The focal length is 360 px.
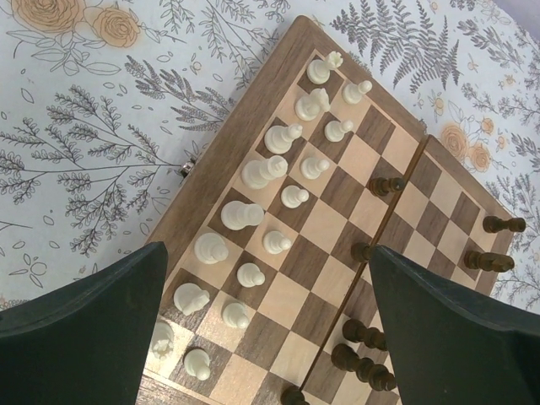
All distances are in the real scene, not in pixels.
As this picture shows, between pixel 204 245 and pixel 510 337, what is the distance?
186 mm

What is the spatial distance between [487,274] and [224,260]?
25.8 centimetres

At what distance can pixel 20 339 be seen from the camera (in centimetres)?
6.2

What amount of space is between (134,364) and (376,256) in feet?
0.306

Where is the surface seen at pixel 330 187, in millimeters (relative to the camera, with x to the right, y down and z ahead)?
(45, -11, 273)

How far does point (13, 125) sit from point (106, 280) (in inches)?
6.84

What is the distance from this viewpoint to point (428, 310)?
94 millimetres

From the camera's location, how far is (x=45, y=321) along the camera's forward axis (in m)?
0.072

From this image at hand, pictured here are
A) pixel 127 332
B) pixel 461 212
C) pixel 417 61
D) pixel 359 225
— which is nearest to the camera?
pixel 127 332

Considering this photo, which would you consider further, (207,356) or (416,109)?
(416,109)

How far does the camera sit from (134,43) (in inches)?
9.75

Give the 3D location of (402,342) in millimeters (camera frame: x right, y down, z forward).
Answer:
(42, 44, 112)

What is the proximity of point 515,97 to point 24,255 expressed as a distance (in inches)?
19.42

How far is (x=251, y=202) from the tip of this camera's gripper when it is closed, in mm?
101

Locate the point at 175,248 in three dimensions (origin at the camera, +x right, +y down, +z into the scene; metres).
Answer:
(-0.059, 0.029, 0.227)

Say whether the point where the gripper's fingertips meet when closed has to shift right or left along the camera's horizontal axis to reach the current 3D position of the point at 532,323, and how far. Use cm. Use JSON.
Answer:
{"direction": "right", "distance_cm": 5.1}

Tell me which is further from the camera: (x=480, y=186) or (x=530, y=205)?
(x=530, y=205)

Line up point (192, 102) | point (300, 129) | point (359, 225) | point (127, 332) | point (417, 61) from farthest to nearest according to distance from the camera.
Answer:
point (417, 61), point (359, 225), point (192, 102), point (300, 129), point (127, 332)

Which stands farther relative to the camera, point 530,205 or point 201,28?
point 530,205

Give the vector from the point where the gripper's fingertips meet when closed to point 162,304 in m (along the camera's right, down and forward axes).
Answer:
(-0.066, 0.042, 0.072)

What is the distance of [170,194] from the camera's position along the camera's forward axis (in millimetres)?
251

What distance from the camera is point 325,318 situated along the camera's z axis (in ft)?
0.868

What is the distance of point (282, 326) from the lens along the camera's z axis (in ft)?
0.824

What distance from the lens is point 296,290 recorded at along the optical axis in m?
0.257

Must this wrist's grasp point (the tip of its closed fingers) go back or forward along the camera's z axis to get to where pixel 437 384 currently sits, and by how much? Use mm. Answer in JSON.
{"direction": "back", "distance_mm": 60}

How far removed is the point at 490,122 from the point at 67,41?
15.79 inches

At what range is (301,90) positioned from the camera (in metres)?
0.268
